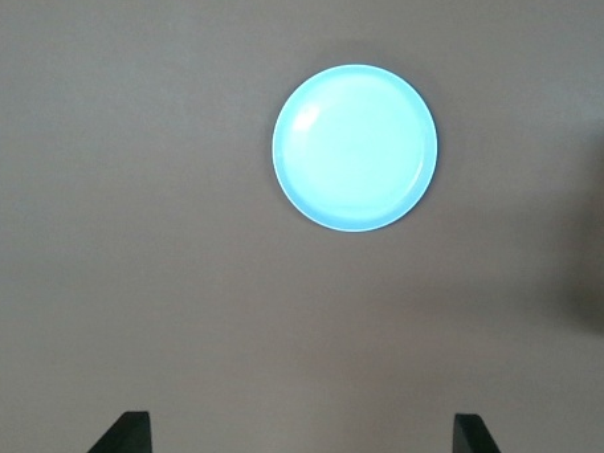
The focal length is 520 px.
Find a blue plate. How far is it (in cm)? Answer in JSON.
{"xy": [354, 130], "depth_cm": 58.2}
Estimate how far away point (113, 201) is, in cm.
62.0
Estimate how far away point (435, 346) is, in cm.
63.5
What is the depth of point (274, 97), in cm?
58.7
